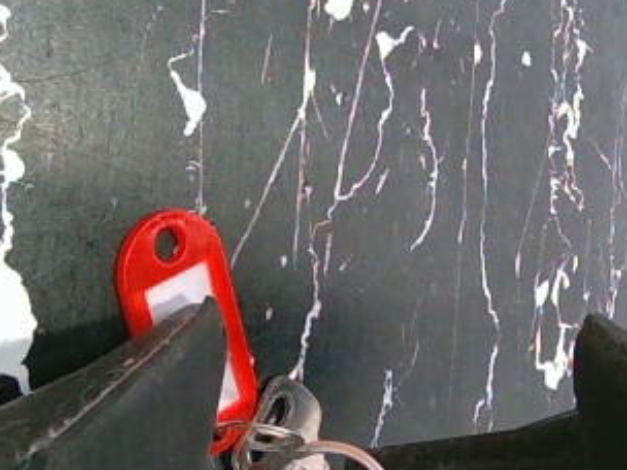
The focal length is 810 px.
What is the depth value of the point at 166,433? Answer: 12.2cm from the camera.
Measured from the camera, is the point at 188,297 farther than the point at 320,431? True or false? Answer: false
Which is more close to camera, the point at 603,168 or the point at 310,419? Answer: The point at 310,419 is nearer.
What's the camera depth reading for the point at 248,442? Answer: About 16.3cm.
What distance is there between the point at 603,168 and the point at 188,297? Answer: Just about 18.3cm.
